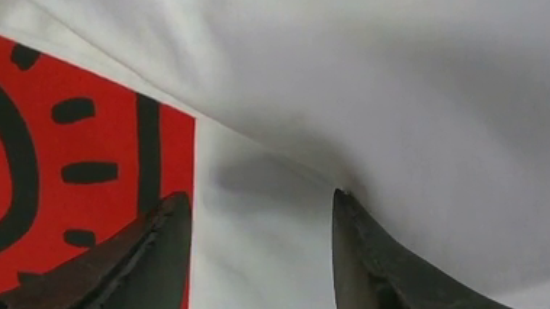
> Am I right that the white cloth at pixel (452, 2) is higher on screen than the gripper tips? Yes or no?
yes
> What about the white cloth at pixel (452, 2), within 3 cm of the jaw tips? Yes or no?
no
